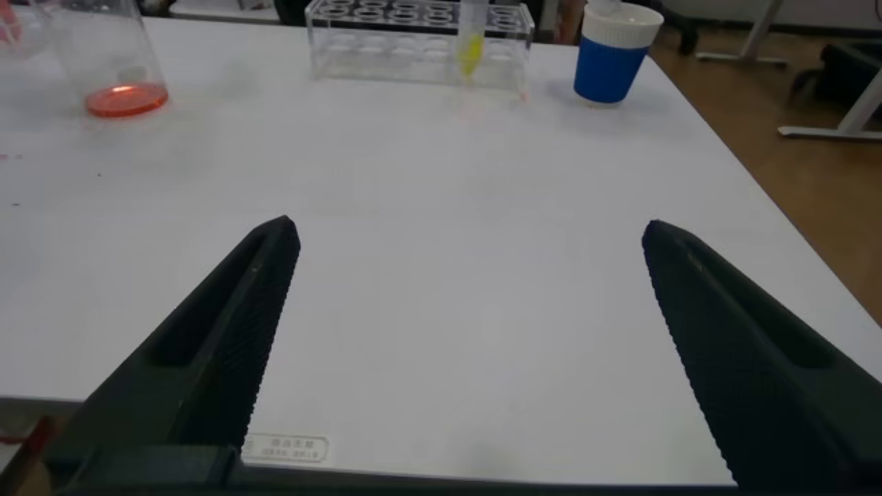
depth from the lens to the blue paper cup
17.5in
